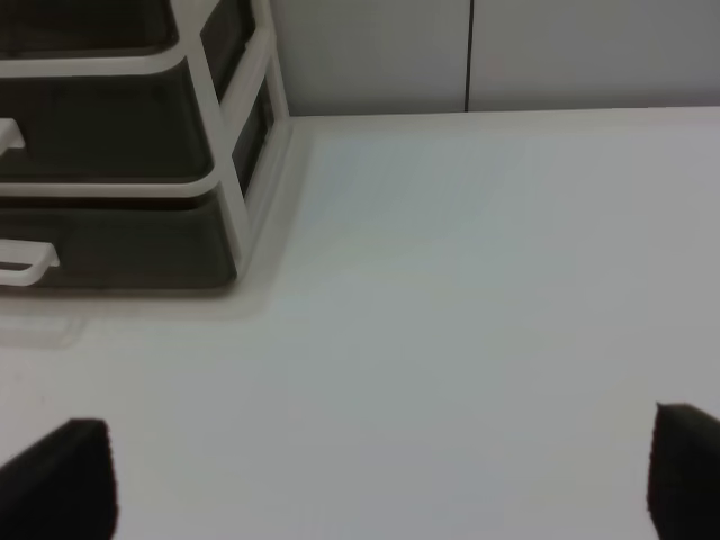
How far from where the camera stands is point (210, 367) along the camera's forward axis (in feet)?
1.533

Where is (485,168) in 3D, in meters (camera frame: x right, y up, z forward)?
(0.112, 0.093, 0.596)

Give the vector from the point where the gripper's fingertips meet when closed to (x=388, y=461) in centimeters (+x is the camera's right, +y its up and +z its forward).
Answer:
(1.4, -8.1, 28.6)

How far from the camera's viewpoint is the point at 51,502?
3.77 inches

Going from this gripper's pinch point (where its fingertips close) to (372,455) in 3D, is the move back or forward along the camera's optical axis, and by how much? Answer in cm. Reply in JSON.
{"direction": "forward", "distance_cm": 29.0}

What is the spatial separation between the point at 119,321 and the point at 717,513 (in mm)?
464

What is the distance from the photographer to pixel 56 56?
38.2 cm

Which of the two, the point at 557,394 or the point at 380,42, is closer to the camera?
the point at 557,394

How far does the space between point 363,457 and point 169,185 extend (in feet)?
0.695

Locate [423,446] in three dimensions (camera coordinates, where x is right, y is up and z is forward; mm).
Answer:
(40, -104, 411)

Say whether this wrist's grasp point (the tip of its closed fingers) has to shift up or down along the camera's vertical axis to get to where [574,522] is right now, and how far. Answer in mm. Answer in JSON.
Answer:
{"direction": "down", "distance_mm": 104}

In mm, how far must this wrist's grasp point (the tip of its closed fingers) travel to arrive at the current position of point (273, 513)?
295

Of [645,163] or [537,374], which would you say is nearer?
[537,374]

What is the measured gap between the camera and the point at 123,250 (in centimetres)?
48.1

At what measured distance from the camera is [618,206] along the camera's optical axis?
545 millimetres

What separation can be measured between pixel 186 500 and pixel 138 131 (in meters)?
0.223

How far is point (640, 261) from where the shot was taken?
50.2cm

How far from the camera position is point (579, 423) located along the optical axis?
0.413m

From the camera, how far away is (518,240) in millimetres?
528

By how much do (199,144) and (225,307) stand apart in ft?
0.426

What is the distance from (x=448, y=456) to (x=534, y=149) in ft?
1.040

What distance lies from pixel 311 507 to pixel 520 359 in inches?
6.53

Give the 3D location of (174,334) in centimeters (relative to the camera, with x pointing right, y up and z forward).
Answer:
(-13.2, -4.3, 49.1)

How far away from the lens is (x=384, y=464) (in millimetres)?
405
